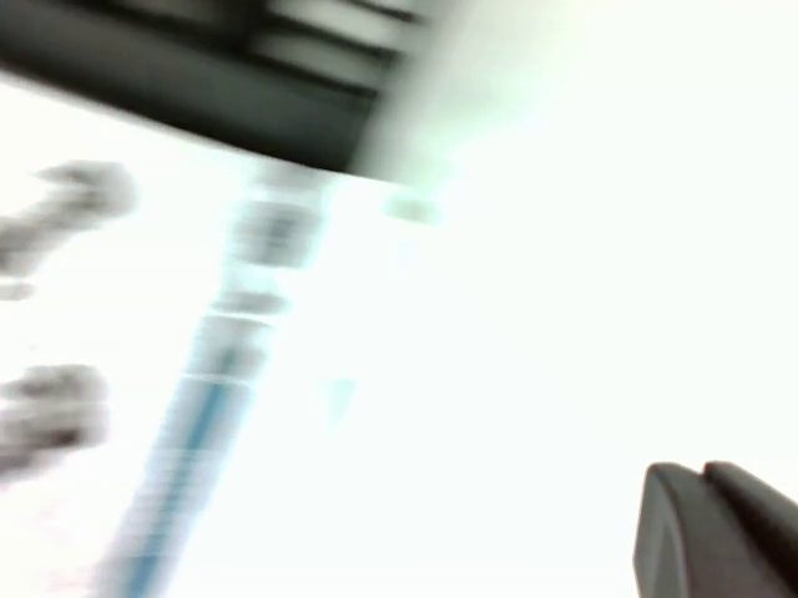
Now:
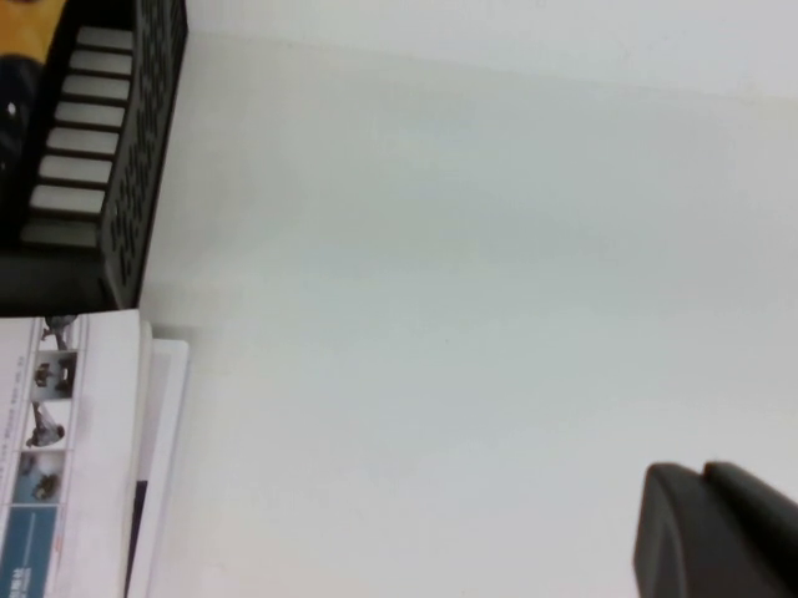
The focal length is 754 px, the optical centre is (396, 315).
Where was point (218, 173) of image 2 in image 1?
[485, 24]
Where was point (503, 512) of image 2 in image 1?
hidden
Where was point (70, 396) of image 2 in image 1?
[296, 267]
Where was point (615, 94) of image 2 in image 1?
out of view
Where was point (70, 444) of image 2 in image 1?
[288, 322]
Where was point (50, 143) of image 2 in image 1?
out of view
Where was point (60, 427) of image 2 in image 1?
[280, 301]
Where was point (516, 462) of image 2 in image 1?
[760, 463]
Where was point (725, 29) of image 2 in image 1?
out of view
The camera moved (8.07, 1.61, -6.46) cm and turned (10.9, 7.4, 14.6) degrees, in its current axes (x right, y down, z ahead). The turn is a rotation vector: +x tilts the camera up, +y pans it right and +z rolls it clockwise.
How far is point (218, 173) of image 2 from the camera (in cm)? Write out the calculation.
In image 1: (485, 24)
Lens distortion: small
With the camera's turn undone = (485, 24) rotated by (-10.9, -7.4, -14.6) degrees = (331, 178)
Disparity in x = 331 - 218 = 113 px
Pixels from centre = 331 - 396 = -65 px
Depth = (focal length · move right - pixels from centre · move ahead) / disparity = (754 · 8.07 - (-65) · (-6.46)) / 113 = (6084.78 - 419.9) / 113 = 5664.88 / 113 = 50.1 cm
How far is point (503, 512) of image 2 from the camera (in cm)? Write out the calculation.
In image 1: hidden, so can't triangulate
Depth ≈ 42.5 cm
